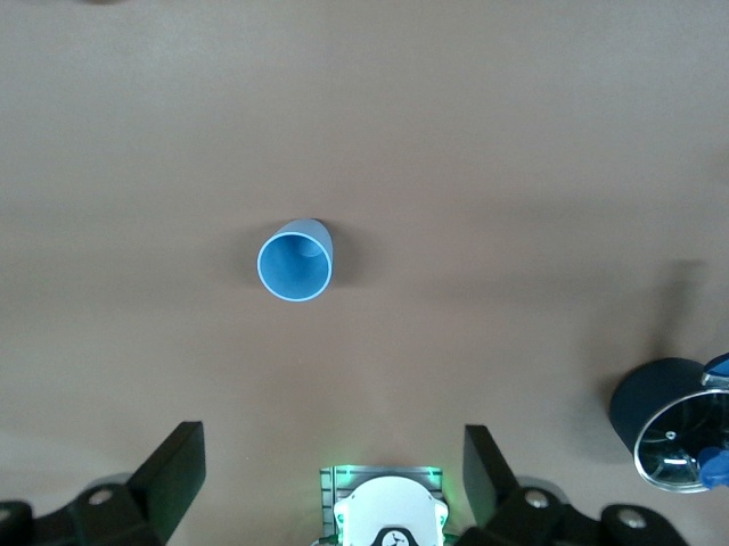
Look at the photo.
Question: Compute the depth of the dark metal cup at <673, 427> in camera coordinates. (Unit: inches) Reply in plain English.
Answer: In camera coordinates, the dark metal cup at <673, 427> has a depth of 23.5 in.

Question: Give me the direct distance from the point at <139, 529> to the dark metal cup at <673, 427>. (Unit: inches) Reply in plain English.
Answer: Measured in 3D, the distance from the point at <139, 529> to the dark metal cup at <673, 427> is 27.7 in.

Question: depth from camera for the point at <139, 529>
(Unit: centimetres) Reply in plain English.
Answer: From the lens, the point at <139, 529> is about 9.0 cm away.

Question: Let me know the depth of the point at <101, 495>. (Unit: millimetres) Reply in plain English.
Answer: Looking through the camera, the point at <101, 495> is about 105 mm away.

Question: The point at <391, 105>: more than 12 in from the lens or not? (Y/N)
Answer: Y

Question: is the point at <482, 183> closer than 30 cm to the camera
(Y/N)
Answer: N

